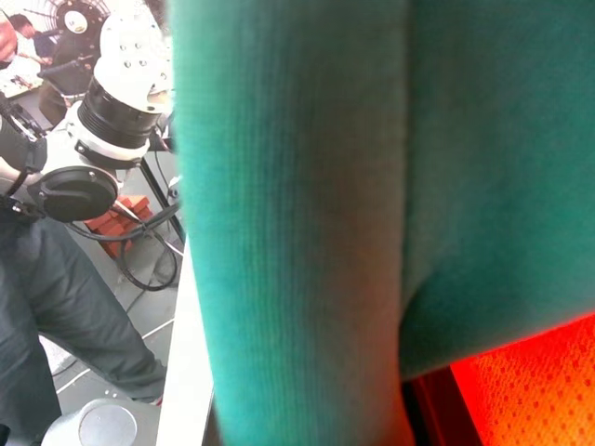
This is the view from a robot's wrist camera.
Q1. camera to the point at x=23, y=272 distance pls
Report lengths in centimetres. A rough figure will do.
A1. 61 cm

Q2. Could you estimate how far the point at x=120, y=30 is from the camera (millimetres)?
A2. 235 mm

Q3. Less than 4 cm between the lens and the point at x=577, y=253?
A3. no

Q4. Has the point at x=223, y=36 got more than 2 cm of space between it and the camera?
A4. yes

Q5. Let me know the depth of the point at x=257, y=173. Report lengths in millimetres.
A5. 49 mm

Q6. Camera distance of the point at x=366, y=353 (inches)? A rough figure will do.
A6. 2 in

